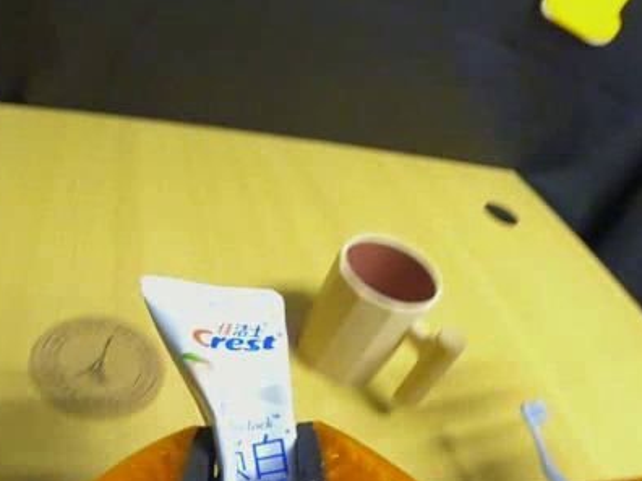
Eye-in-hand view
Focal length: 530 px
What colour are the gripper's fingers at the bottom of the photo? Orange and black.
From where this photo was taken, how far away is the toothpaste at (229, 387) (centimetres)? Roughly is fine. 13 cm
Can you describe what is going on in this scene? A gripper is holding a white Crest toothpaste tube above a light wooden table. A mug stands on the table, with a toothbrush lying off to the right and a round mark on the surface to the left. Behind the table is a dark backdrop, with something yellow at the top right.
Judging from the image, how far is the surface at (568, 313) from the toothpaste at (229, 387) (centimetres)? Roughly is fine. 51 cm
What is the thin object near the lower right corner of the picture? It looks like a blue and white toothbrush.
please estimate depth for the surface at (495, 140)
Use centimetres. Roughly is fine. 71 cm
